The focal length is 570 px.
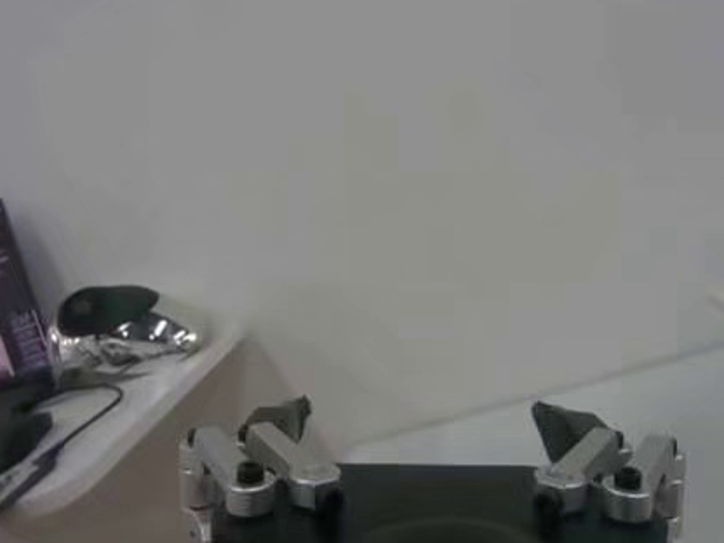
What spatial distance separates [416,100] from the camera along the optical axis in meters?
0.65

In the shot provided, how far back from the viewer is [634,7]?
58.1 centimetres

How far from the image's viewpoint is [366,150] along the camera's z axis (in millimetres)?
674

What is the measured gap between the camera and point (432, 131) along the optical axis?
25.73 inches

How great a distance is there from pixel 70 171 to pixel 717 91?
0.78 metres

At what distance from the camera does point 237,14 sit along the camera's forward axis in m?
0.66

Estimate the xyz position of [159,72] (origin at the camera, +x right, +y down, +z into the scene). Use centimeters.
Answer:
(-24.1, -23.8, 69.9)

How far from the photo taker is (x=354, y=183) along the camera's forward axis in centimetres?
68.7

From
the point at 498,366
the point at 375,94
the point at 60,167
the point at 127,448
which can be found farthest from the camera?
the point at 60,167

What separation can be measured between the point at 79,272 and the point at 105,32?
309mm

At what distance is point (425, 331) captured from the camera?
2.349ft

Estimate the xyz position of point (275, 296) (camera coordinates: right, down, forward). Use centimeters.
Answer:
(-10.9, 3.2, 74.4)

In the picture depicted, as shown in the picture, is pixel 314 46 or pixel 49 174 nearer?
pixel 314 46

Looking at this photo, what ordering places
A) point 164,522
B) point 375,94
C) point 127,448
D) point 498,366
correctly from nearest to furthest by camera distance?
point 127,448
point 375,94
point 498,366
point 164,522

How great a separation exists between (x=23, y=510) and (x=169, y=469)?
0.42 meters

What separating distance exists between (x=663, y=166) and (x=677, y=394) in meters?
0.25

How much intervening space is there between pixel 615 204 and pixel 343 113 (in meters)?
0.33

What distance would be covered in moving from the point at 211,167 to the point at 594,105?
1.496ft

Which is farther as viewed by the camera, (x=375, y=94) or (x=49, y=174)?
(x=49, y=174)

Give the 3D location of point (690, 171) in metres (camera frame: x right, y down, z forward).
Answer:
(0.366, -0.111, 0.610)

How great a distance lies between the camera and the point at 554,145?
2.071 ft

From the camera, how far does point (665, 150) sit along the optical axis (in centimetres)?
61.0

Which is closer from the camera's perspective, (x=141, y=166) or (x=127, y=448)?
(x=127, y=448)
